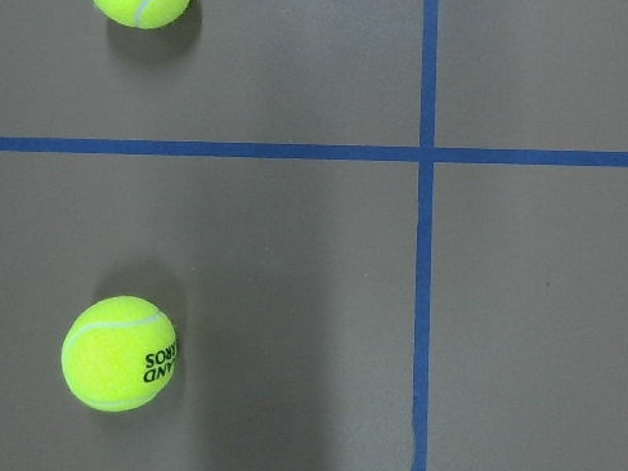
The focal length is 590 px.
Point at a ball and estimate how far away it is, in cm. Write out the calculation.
Location: (120, 345)
Edge pixels: (79, 315), (158, 393)
Size in pixels = √((158 - 79)² + (393 - 315)²) = 111 px
True size ≈ 6.7 cm
Depth = focal length · true size / size in pixels = 590 · 6.7 / 111 = 35.6 cm
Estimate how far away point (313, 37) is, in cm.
41.9
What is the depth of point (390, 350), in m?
0.40
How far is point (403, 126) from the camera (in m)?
0.41
